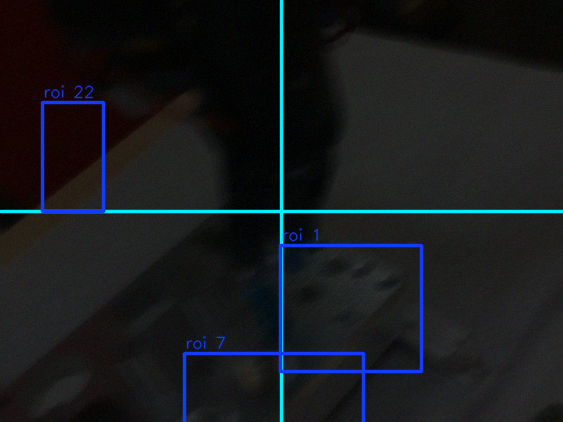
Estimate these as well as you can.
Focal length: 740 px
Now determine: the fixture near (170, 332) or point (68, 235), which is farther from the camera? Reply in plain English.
It's point (68, 235).

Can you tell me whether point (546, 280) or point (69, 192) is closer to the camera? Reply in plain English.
Point (546, 280) is the nearer one.

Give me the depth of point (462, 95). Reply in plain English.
Estimated at 0.687 m.

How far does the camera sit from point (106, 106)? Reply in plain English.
Around 1.114 m.

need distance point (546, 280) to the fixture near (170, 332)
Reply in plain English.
Best guess: 0.262 m.

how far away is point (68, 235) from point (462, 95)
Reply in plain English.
About 0.387 m apart.

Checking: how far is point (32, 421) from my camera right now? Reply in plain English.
That's 0.482 m.

